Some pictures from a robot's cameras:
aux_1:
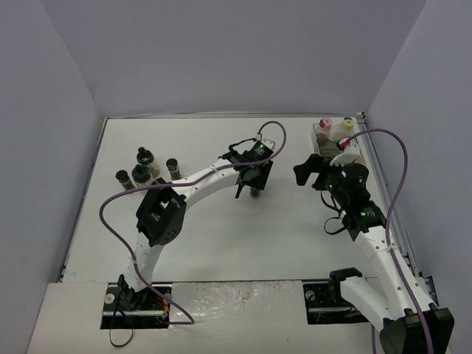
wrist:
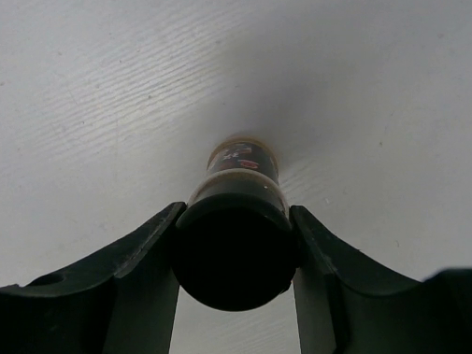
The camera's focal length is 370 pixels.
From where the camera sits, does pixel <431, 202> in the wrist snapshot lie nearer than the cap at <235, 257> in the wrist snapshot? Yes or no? no
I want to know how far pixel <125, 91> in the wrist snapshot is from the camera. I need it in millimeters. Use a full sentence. The distance between the camera and pixel <125, 91> in the wrist snapshot comes out to 200 mm.
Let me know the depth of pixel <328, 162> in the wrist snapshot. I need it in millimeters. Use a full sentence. As far as I can tell, pixel <328, 162> in the wrist snapshot is 213 mm from the camera.
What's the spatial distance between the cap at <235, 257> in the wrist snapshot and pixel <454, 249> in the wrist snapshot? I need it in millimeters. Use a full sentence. The real-world distance between the cap at <235, 257> in the wrist snapshot and pixel <454, 249> in the wrist snapshot is approximately 188 mm.
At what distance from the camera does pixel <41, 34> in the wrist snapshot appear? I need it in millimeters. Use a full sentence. As far as I can tell, pixel <41, 34> in the wrist snapshot is 191 mm from the camera.
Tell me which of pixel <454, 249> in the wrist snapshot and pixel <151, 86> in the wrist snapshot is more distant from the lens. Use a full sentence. Of pixel <454, 249> in the wrist snapshot and pixel <151, 86> in the wrist snapshot, the one with the larger depth is pixel <454, 249> in the wrist snapshot.
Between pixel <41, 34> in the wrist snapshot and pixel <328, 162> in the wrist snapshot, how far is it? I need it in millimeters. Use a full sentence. The vector from pixel <328, 162> in the wrist snapshot to pixel <41, 34> in the wrist snapshot has a length of 170 mm.
